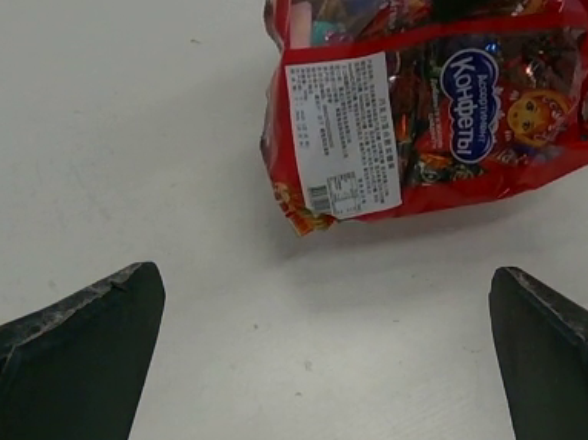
**Judge whether the surface at 77,226 lies more than 20 cm away from the camera.**
Yes.

**the surface at 387,397 vs the surface at 75,0, which is further away**
The surface at 75,0.

**How far does the camera sit from the surface at 180,356?**
Roughly 40.6 cm.

